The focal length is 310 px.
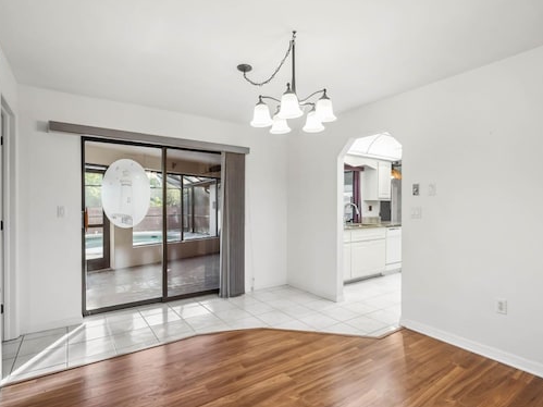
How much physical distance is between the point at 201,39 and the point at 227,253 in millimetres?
2782

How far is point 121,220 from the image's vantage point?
3.77 meters

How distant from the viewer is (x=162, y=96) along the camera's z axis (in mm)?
3441

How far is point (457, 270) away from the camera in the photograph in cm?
286

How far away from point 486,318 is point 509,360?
34 centimetres

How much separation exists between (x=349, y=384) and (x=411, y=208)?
184cm

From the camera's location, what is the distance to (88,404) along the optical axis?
2.03 meters

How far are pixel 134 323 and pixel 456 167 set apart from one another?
12.0 feet

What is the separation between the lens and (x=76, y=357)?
264 cm

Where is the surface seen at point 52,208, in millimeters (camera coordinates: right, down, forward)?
(-2324, 51, 3261)

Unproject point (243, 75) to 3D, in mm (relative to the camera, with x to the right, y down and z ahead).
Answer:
(-267, -1210, 2892)

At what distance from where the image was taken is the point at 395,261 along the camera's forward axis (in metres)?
5.61

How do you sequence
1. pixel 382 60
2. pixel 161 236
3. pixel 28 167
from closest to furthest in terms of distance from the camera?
1. pixel 382 60
2. pixel 28 167
3. pixel 161 236

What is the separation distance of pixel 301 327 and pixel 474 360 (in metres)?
1.56

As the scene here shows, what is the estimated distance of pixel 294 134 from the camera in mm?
4827

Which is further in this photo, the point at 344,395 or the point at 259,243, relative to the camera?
the point at 259,243

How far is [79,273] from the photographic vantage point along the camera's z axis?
3.41 metres

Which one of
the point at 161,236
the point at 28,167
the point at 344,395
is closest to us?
the point at 344,395

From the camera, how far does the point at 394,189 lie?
6666 millimetres

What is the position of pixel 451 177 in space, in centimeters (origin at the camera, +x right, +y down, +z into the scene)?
(170, -24, 289)

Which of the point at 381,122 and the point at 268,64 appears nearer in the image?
the point at 268,64

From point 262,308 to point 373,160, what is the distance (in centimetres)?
387
